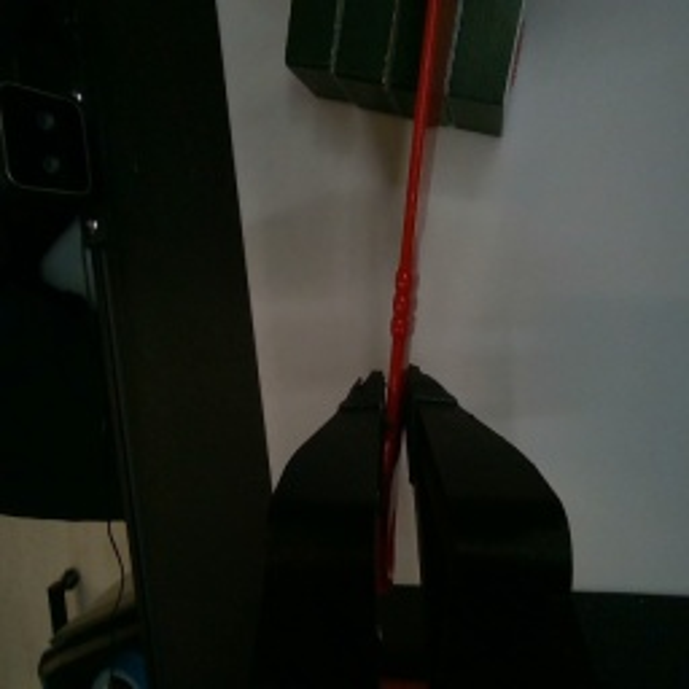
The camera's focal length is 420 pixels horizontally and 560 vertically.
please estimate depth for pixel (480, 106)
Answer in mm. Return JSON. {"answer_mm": 146}
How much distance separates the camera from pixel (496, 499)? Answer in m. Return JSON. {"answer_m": 0.074}
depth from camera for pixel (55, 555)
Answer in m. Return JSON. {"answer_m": 1.253}
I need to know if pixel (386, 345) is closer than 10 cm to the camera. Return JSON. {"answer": false}
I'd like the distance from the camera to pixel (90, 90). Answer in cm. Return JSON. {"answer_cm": 24.3}
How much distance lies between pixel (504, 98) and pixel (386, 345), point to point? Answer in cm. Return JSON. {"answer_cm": 9.3}
